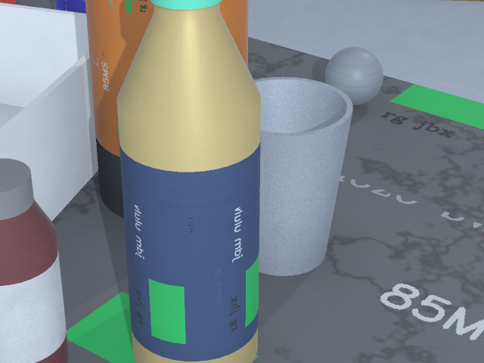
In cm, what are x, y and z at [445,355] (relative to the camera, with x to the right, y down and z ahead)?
(9.6, 8.2, 49.6)

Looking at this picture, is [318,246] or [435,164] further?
[435,164]

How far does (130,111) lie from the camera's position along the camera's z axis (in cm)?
42.0

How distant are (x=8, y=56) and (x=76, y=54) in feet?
0.166

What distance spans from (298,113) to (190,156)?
0.507 feet

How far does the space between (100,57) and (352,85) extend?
208mm

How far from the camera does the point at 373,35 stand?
2.840 metres

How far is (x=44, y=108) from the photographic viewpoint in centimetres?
56.7

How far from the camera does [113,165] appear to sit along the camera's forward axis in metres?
0.586

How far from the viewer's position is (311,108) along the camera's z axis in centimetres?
55.6

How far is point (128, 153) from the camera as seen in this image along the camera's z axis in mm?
430

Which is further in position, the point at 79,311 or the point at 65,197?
the point at 65,197

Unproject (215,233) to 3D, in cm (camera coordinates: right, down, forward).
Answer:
(-1.1, 2.2, 43.7)

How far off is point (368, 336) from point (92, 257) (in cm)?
15.7

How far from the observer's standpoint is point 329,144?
0.510 m

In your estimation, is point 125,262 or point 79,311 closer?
point 79,311

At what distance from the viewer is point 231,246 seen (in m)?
0.444
